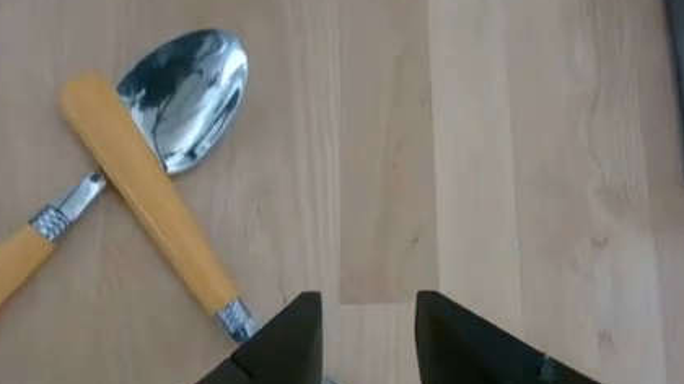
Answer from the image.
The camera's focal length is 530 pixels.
The object referred to as the orange handle near (92, 104) is roughly 9.5 centimeters long.
To grasp the orange handle near (92, 104), the gripper must open about 1.7 centimeters.
The orange handle near (92, 104) and the utensil near (175, 72) are 3.1 centimeters apart.
